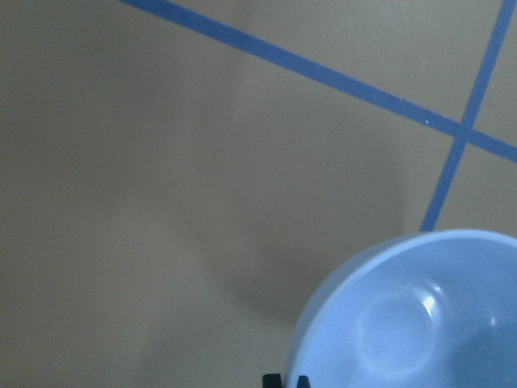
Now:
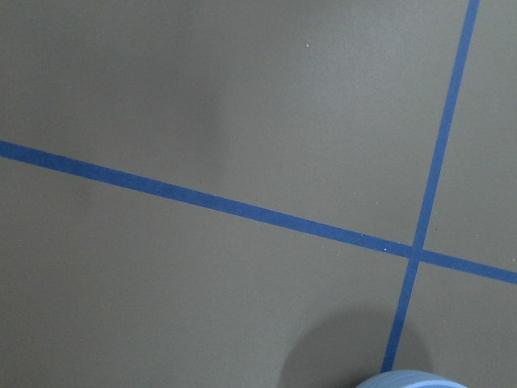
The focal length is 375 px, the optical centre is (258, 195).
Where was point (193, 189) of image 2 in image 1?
[204, 12]
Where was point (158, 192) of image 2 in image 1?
[162, 10]
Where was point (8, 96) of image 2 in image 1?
out of view
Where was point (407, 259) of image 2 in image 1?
[452, 138]
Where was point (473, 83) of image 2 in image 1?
out of view
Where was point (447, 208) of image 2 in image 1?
[506, 82]
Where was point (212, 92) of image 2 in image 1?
out of view
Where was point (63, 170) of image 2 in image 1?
out of view
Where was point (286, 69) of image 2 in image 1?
out of view
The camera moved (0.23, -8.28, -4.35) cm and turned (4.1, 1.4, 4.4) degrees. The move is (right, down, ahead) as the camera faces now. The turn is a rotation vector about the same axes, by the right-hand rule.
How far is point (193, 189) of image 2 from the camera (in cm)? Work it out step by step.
In image 1: (204, 12)
Lens distortion: small
With the camera's turn undone = (204, 12) rotated by (-4.1, -1.4, -4.4) degrees = (184, 48)
Parallax in y = 48 - 189 = -141 px
Pixels from centre = 48 - 195 = -147 px
Depth = (focal length × move down - pixels from centre × move ahead) / parallax = (375 × (-8.28) - (-147) × (-4.35)) / (-141) = (-3105 - 639.45) / (-141) = -3744.45 / (-141) = 26.6 cm
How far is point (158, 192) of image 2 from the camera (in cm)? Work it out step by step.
In image 1: (162, 10)
Lens distortion: small
With the camera's turn undone = (162, 10) rotated by (-4.1, -1.4, -4.4) degrees = (143, 49)
Parallax in y = 49 - 192 = -143 px
Pixels from centre = 49 - 195 = -146 px
Depth = (focal length × move down - pixels from centre × move ahead) / parallax = (375 × (-8.28) - (-146) × (-4.35)) / (-143) = (-3105 - 635.1) / (-143) = -3740.1 / (-143) = 26.2 cm
